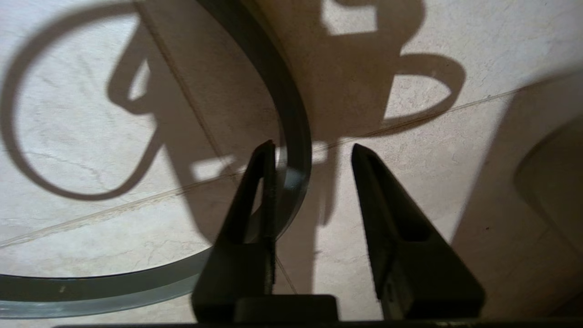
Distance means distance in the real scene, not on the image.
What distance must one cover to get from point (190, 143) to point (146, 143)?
0.020 m

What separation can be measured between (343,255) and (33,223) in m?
0.235

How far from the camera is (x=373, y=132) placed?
0.181 metres

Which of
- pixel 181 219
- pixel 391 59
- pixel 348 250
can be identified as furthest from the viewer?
pixel 348 250

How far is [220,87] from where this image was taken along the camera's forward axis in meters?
0.136

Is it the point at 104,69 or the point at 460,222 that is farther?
the point at 460,222

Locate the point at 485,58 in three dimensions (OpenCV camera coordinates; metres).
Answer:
(0.109, -0.060, 0.160)

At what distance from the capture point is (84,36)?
107 mm

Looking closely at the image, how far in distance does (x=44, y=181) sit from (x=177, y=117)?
0.077m

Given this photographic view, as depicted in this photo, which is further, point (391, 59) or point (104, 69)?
point (391, 59)

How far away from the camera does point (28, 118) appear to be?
0.123 metres

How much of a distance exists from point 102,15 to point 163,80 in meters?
0.031

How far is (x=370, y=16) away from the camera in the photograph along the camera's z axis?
0.131m

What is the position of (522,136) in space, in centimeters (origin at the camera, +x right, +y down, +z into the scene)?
(17.4, -2.3, 21.5)

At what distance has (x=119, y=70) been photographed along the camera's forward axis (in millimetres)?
120

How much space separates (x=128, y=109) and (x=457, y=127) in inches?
7.73

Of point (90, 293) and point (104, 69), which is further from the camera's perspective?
point (90, 293)

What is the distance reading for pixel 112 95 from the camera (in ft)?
0.416

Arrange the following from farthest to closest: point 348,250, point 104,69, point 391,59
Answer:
point 348,250, point 391,59, point 104,69

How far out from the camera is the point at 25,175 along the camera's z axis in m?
0.142

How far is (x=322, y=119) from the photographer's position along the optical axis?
166 millimetres

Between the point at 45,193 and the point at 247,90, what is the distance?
0.389 ft

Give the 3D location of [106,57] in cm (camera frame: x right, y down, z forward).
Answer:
(-7.1, -4.2, 11.3)
